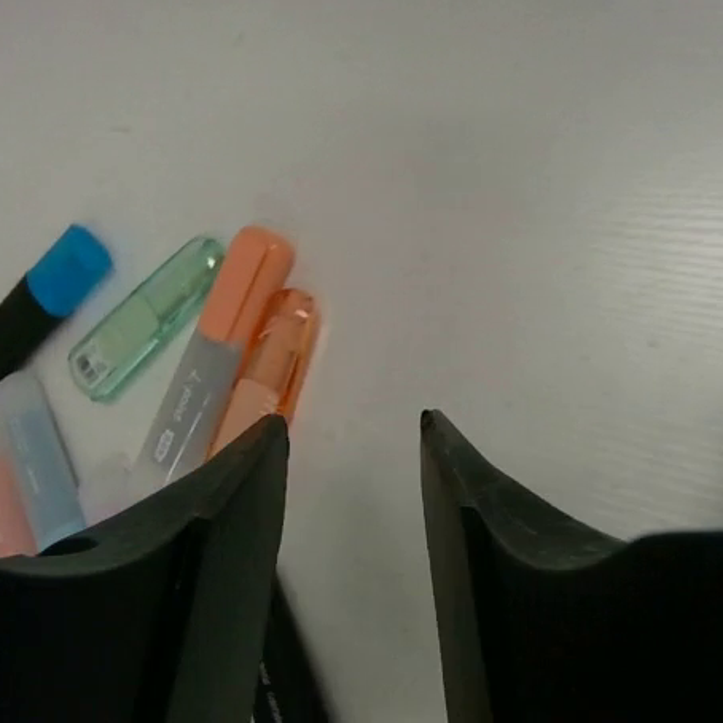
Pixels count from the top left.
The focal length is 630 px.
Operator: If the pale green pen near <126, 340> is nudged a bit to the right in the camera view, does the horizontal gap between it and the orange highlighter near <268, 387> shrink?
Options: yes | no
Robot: yes
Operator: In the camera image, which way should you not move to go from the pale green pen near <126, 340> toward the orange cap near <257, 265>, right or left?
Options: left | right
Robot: left
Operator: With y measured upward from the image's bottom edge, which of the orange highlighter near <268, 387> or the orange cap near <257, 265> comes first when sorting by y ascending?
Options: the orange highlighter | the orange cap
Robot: the orange highlighter
